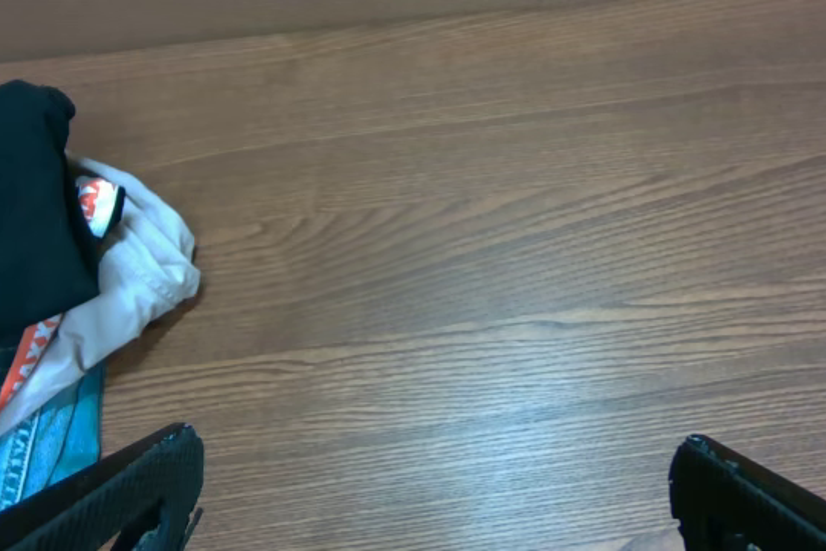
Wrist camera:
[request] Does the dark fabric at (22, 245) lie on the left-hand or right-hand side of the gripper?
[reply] left
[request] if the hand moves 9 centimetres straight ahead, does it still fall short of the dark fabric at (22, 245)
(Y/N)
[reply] Y
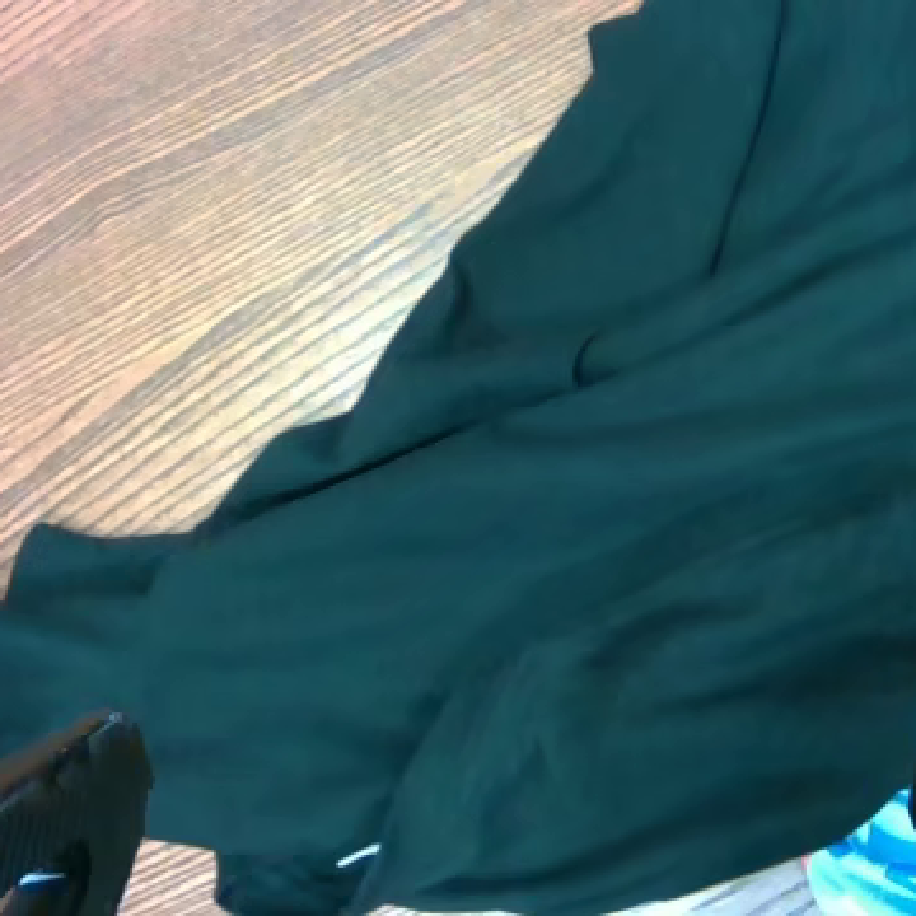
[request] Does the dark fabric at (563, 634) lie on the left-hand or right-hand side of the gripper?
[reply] right
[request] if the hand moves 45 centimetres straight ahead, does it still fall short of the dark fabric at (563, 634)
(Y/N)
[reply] N
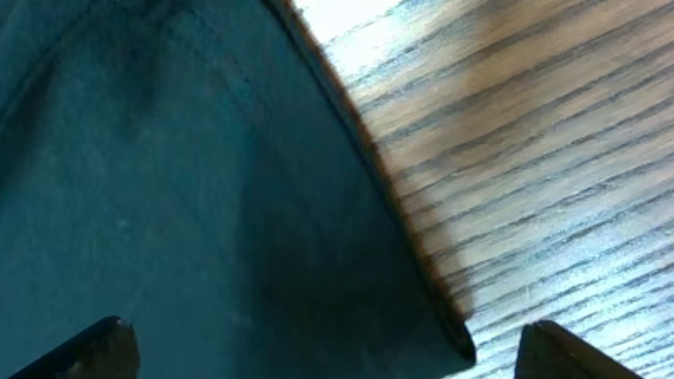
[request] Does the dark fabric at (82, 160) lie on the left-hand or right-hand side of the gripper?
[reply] left
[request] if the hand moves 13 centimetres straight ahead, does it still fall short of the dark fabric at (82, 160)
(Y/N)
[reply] N
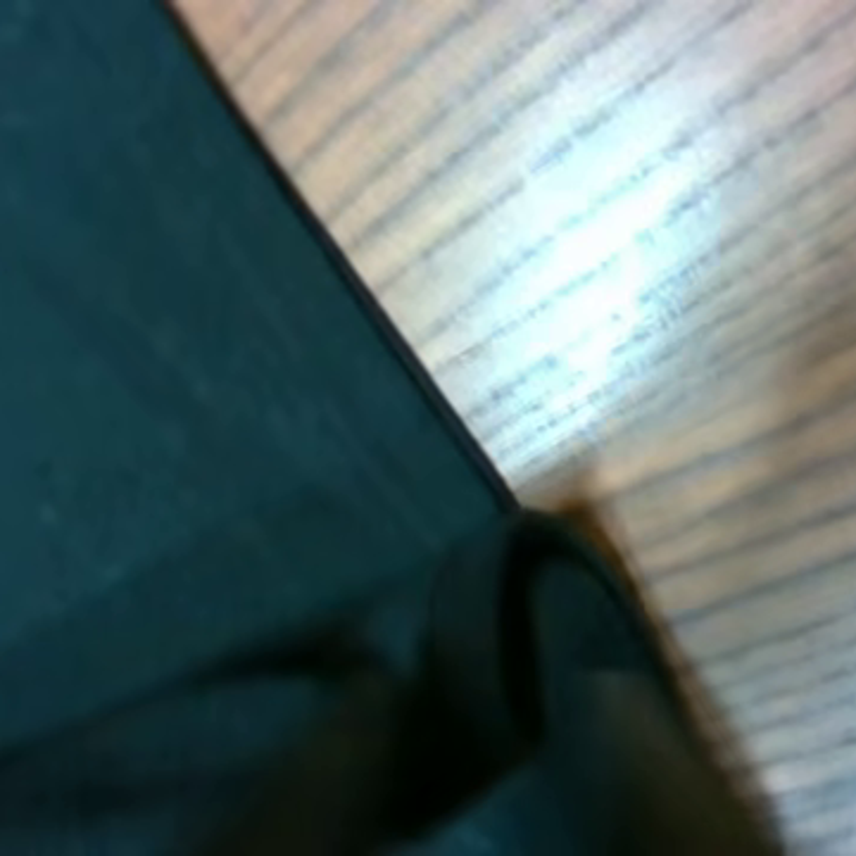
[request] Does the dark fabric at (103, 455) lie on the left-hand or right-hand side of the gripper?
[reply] left
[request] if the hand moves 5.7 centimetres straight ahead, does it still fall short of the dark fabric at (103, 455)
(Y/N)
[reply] Y
